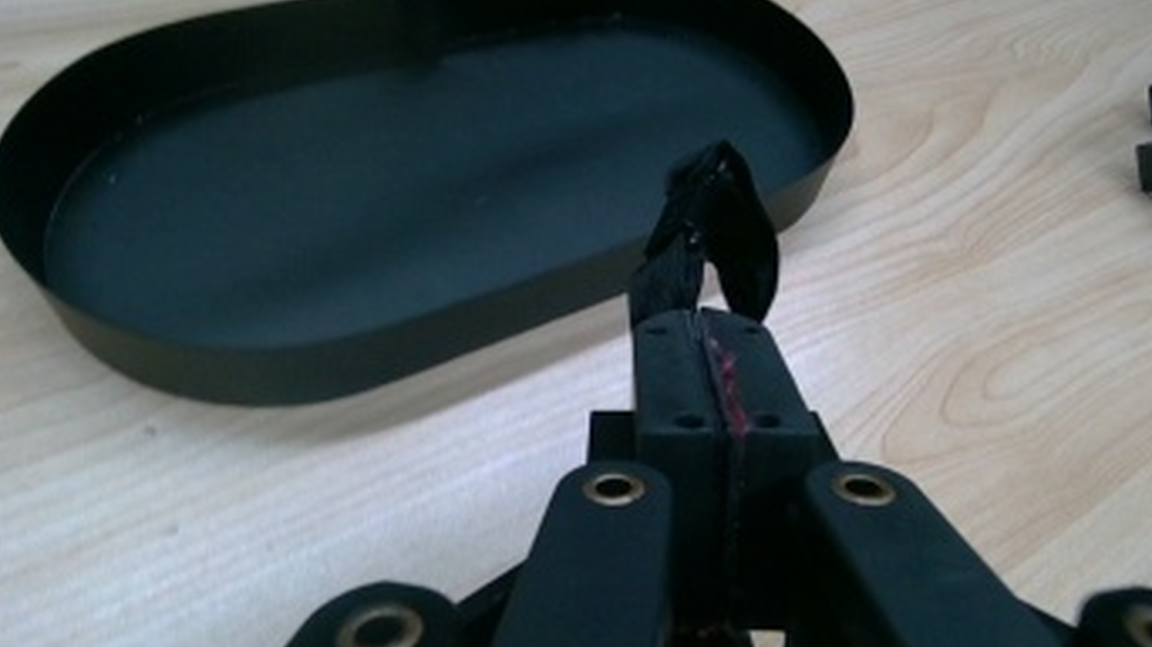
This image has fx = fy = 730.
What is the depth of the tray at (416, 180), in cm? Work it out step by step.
True size ≈ 29.7 cm
Opposite edges: (45, 291), (784, 9)
Apparent size = √((784 - 45)² + (291 - 9)²) = 791 px
Depth = focal length · true size / apparent size = 730 · 29.7 / 791 = 27.4 cm
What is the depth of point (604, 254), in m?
0.224
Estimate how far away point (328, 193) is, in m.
0.253
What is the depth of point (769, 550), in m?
0.082
